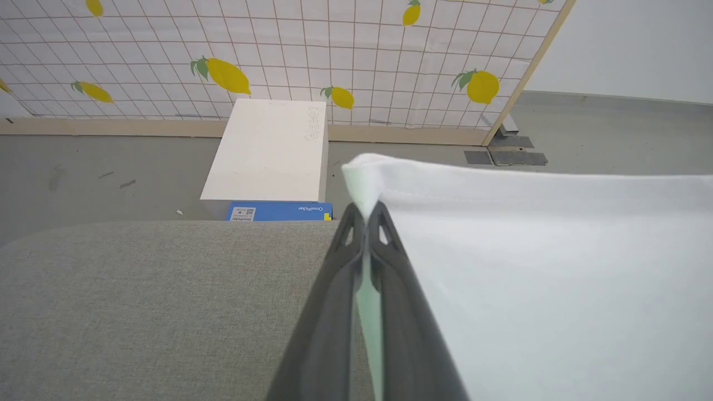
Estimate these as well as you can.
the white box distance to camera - 570 mm.
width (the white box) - 237 mm.
